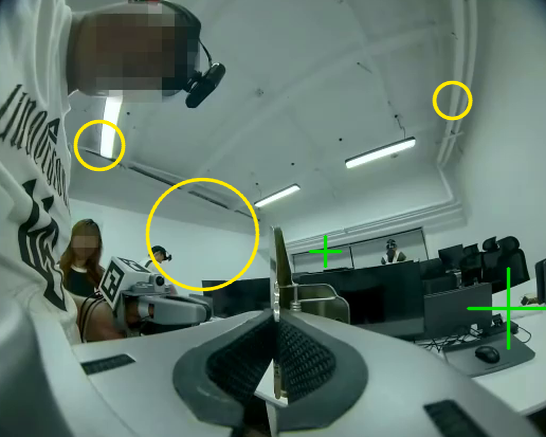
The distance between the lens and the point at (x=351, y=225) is 3.30 meters.
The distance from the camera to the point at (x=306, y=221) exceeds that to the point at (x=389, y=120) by 2.23 meters.
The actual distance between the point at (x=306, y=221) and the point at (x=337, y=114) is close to 2.79 meters.
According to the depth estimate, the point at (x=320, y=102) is 2.02 meters from the camera.
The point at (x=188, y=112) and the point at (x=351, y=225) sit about 3.71 meters from each other.
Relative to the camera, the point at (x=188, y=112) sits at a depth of 2.04 meters.
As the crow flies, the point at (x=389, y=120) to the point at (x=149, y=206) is 4.91 meters.
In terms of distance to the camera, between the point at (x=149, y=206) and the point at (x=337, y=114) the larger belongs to the point at (x=149, y=206).
